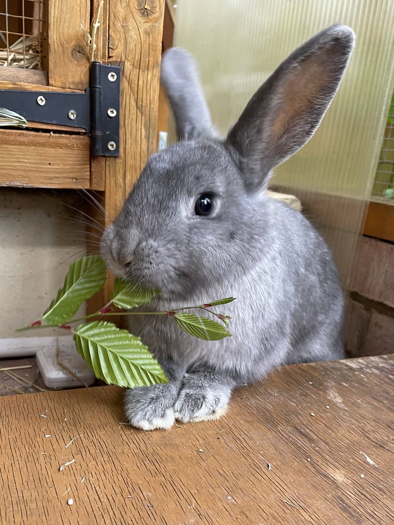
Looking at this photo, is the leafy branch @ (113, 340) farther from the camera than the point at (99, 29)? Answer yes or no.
No.
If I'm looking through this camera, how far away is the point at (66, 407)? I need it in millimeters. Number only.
413
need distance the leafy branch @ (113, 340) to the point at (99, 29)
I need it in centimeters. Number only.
22.5
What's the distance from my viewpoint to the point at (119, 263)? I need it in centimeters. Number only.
39.4
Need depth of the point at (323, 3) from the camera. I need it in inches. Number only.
22.5
